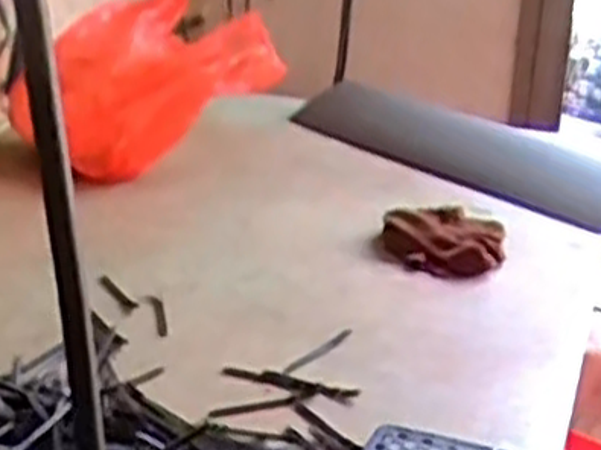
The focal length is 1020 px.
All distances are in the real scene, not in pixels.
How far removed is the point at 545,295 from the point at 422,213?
6.23 inches

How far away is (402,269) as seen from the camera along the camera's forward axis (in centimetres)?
105.8

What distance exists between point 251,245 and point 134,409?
1.154ft

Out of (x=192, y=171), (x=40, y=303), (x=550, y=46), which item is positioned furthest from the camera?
(x=550, y=46)

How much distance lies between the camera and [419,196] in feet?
3.803

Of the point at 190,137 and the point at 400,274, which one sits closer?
the point at 400,274

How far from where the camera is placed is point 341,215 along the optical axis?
1.196m

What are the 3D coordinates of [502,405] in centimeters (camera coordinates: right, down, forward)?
(16.9, 15.1, 84.6)

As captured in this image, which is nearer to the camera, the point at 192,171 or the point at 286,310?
the point at 286,310

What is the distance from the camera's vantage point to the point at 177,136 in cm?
128.7

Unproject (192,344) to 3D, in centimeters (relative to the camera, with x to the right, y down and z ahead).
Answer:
(-9.6, 10.7, 92.5)

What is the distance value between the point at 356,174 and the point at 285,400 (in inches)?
18.80

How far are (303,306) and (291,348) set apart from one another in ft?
0.259

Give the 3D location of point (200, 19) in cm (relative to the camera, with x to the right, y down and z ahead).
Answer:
(-19.6, -40.5, 202.3)

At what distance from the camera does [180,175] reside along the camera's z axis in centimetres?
128.8

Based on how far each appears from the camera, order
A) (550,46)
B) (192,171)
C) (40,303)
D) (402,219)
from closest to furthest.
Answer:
(40,303)
(402,219)
(192,171)
(550,46)

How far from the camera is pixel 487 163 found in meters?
1.559

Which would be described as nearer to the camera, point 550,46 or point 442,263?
point 442,263

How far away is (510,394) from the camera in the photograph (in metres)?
0.863

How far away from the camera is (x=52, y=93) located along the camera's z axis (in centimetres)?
33.6

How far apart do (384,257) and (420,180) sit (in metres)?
0.161

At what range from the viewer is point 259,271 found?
3.511 feet

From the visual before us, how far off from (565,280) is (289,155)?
423 millimetres
